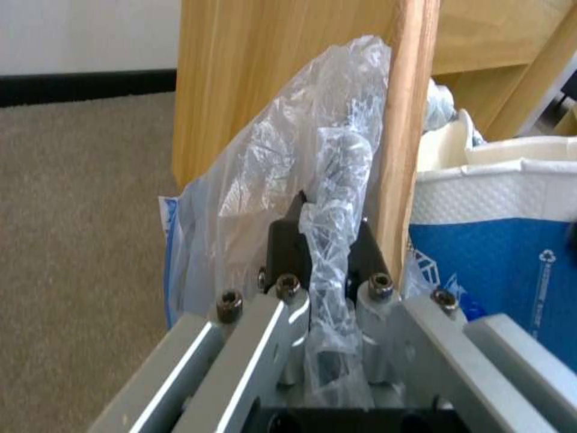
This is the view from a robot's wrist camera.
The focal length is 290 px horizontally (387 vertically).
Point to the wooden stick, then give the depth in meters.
(402, 150), 0.128m
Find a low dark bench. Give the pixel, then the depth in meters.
Can't see any low dark bench
